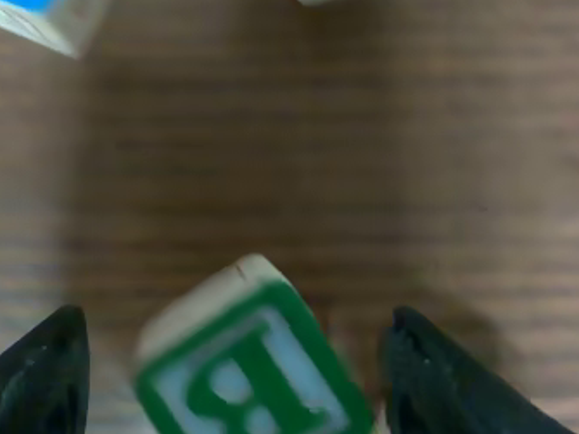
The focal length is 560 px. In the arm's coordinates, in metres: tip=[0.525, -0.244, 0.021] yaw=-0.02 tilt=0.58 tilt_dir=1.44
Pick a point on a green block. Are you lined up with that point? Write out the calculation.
Green block: pixel (248, 389)
Spot straight below the gripper: (224, 339)
Offset right in the image ≈ 0.003 m
Offset up in the image ≈ -0.005 m
Image right, in the arm's axes = (cos(yaw), sin(yaw)) = (cos(-0.02), sin(-0.02)) = (1.000, -0.020)
Image up, in the arm's axes = (-sin(yaw), cos(yaw)) = (0.020, 1.000)
Move = offset right × image right + offset up × image up = 0.003 × (1.000, -0.020) + (-0.005) × (0.020, 1.000) = (0.003, -0.005) m
New position = tip + move = (0.525, -0.244) + (0.003, -0.005) = (0.528, -0.249) m
Length of the move = √(0.003² + (-0.005)²) = 0.006 m
Lined up (within 0.02 m)? 0.006 < 0.02, so yes
